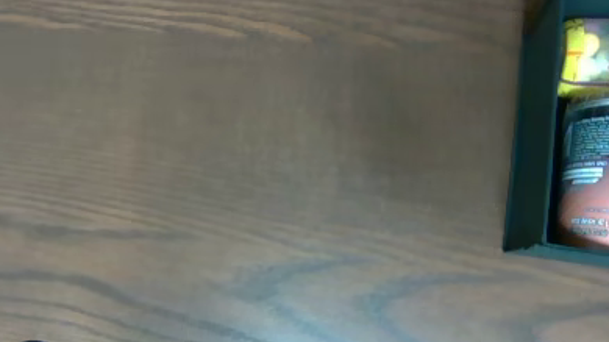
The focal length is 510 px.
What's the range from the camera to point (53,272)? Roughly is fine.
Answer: The depth is 43 centimeters.
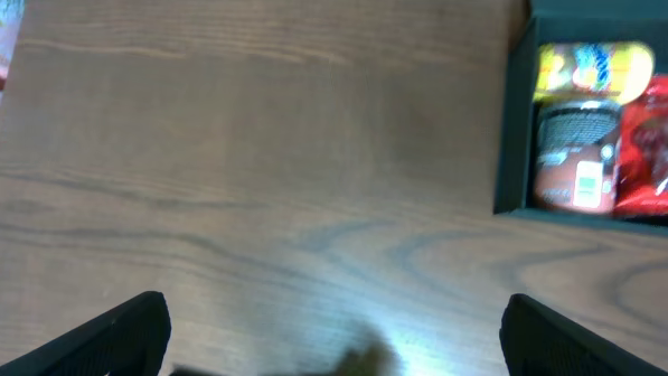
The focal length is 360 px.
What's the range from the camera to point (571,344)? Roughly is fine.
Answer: The depth is 7 centimeters.
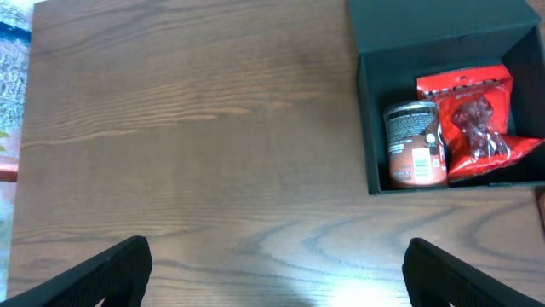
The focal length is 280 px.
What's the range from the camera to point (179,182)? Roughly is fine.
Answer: The depth is 47 centimeters.
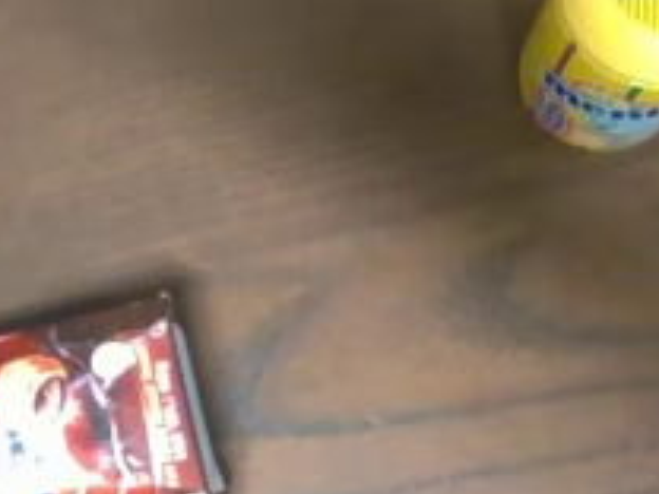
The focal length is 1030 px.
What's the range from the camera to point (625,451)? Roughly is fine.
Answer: The depth is 36 centimeters.
